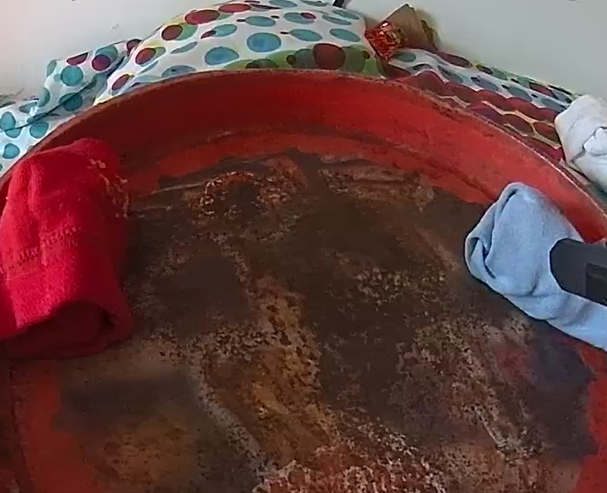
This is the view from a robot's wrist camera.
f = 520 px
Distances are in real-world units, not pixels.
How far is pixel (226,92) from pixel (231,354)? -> 16.3 cm
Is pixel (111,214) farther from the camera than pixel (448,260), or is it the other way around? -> pixel (448,260)
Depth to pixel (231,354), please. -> 19.2 cm
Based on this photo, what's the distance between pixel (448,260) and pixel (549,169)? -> 8.9 cm
